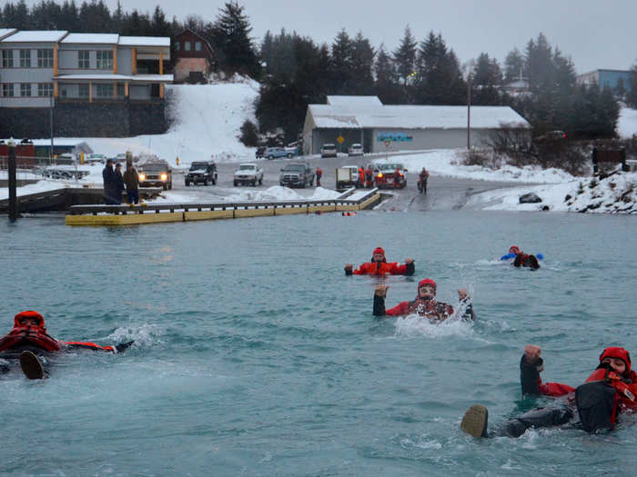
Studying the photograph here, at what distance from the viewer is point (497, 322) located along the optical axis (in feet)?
42.2

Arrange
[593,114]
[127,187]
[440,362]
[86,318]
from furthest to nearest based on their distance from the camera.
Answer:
[593,114], [127,187], [86,318], [440,362]

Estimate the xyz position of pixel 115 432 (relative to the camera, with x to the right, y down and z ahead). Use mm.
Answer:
(-2024, 1929, 7895)

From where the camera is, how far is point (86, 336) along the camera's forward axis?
12125 mm

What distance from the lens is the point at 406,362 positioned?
34.6ft

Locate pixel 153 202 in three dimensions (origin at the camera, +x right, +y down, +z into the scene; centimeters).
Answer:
(-771, -170, 3700)

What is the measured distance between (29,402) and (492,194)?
40.3 meters

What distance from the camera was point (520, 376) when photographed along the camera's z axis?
31.6 ft

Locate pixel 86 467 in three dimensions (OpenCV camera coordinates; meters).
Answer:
(-2.03, 2.01, 6.94)

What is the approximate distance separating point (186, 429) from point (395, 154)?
70.2 m

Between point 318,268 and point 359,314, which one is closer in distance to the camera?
point 359,314

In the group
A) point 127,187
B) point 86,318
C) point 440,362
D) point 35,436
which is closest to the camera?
point 35,436

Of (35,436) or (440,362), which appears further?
(440,362)

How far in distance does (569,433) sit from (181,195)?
35.9 metres

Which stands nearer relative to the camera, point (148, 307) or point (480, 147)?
point (148, 307)

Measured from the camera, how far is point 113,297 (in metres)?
15.2

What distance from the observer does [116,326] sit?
12719 millimetres

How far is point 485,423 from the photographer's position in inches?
291

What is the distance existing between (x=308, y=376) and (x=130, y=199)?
21.9 metres

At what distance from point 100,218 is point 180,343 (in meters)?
18.8

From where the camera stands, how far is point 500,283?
55.8 ft

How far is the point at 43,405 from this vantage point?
8.55 meters

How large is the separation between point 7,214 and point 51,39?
166 feet
